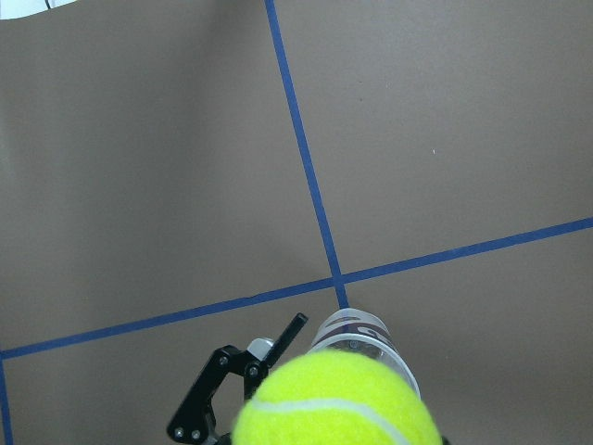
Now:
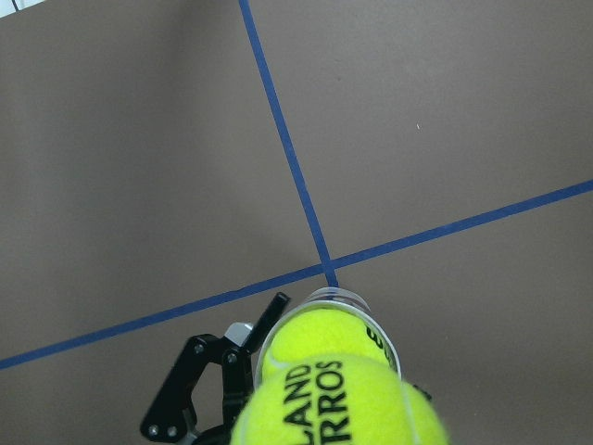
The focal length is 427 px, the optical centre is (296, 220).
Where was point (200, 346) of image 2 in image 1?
[225, 358]
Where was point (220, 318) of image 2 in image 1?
[235, 322]
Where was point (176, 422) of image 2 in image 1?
[200, 426]
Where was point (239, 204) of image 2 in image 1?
[256, 214]
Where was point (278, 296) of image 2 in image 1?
[298, 317]
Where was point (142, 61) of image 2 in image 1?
[171, 68]
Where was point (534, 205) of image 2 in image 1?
[540, 235]
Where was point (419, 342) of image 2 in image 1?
[421, 359]
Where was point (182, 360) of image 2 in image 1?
[207, 370]
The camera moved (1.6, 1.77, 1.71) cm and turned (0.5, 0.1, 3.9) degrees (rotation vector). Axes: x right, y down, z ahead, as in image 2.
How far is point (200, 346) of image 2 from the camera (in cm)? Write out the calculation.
In image 1: (225, 358)
Lens distortion: small
With the camera's turn undone = (225, 358) rotated by (-0.5, -0.1, -3.9) degrees = (234, 367)
Parallax in x = 234 - 200 = 34 px
Pixels from centre = 234 - 296 = -62 px
Depth = (focal length * move right - pixels from centre * move ahead) / parallax = (427 * 1.6 - (-62) * 1.71) / 34 = (683.2 - (-106.02)) / 34 = 789.22 / 34 = 23.2 cm
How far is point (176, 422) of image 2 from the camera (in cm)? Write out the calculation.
In image 1: (200, 426)
Lens distortion: small
With the camera's turn undone = (200, 426) rotated by (-0.5, -0.1, -3.9) degrees = (213, 437)
Parallax in x = 213 - 176 = 37 px
Pixels from centre = 213 - 296 = -83 px
Depth = (focal length * move right - pixels from centre * move ahead) / parallax = (427 * 1.6 - (-83) * 1.71) / 37 = (683.2 - (-141.93)) / 37 = 825.13 / 37 = 22.3 cm
